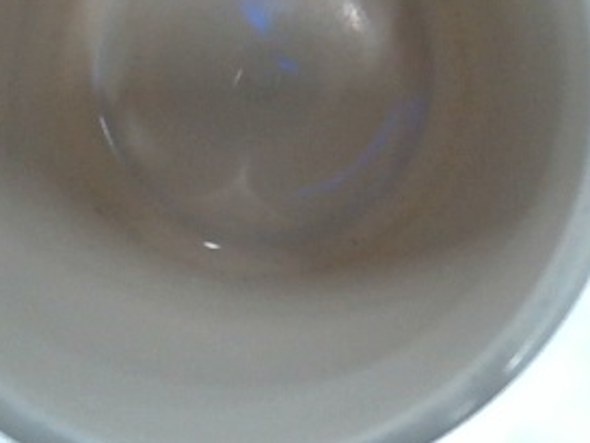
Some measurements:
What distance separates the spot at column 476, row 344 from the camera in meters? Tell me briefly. About 0.13 m from the camera.
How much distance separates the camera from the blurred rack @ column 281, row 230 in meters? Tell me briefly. I can't see the blurred rack here.
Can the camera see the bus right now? no
